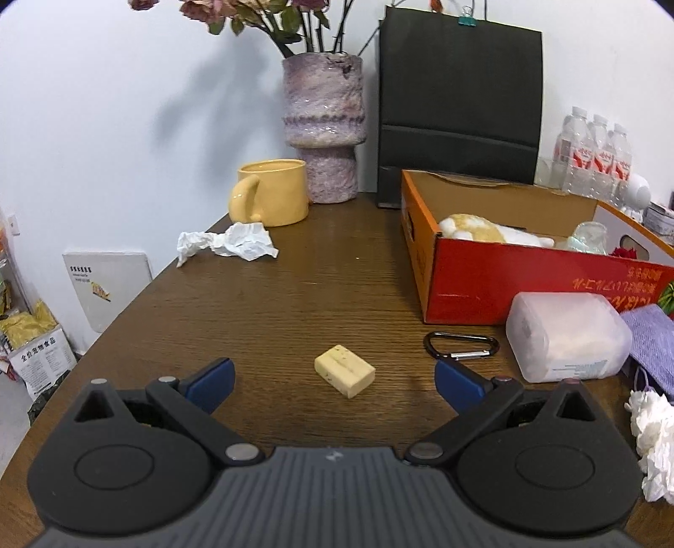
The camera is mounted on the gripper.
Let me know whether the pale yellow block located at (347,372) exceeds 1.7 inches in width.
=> no
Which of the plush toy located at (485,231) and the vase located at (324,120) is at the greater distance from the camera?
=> the vase
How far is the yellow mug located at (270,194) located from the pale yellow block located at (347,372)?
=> 10.9 inches
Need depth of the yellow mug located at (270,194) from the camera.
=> 15.0 inches
